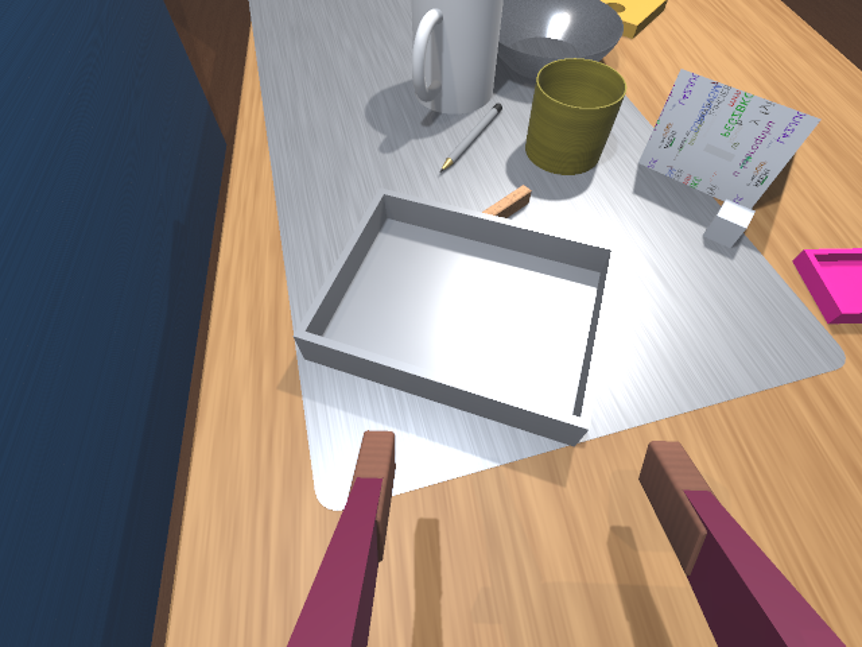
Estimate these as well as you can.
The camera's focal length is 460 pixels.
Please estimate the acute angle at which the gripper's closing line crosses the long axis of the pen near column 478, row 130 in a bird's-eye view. About 60 deg
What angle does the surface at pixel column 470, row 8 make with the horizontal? About 90 deg
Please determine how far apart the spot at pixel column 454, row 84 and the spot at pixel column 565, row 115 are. About 11 centimeters
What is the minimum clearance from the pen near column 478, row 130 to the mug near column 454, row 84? About 1 centimeter
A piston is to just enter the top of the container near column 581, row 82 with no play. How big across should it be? About 6 centimeters
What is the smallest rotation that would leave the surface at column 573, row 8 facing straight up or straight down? About 57 deg
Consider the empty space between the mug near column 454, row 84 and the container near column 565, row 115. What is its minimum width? About 5 centimeters
